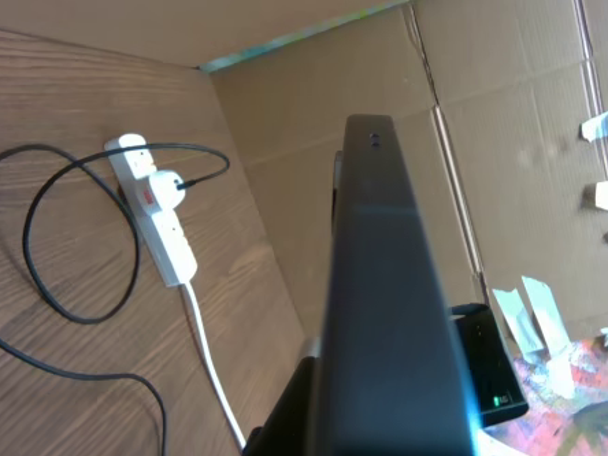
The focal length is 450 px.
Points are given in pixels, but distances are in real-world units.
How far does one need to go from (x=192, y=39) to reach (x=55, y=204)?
37.5 cm

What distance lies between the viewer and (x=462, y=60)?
0.861 m

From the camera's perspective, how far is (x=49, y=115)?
19.74 inches

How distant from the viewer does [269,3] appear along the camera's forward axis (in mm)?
654

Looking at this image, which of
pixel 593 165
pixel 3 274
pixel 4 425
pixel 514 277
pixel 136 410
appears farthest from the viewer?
pixel 514 277

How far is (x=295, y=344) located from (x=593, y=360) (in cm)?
68.8

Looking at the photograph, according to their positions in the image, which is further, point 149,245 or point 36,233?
point 149,245

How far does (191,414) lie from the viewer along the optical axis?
0.588 m

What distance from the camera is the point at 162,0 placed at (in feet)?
1.732

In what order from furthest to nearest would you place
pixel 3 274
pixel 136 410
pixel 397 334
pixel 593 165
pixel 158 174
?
pixel 593 165 > pixel 158 174 > pixel 136 410 > pixel 3 274 > pixel 397 334

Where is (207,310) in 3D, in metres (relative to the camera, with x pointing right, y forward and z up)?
(-0.145, 0.694, -0.125)

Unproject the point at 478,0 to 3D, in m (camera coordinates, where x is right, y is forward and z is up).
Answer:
(0.338, 0.826, 0.440)

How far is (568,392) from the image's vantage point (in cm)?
100.4

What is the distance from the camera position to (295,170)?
99.2 cm

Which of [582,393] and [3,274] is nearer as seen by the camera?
[3,274]

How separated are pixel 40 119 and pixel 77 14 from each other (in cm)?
12.1

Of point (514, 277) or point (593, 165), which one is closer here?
point (593, 165)

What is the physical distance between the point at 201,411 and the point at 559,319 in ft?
2.610

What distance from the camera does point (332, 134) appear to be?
956 millimetres

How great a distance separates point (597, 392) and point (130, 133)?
112.2 centimetres

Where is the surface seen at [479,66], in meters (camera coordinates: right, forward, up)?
(0.352, 0.857, 0.323)

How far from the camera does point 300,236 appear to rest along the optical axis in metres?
1.029

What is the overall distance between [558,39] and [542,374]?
74.0 centimetres
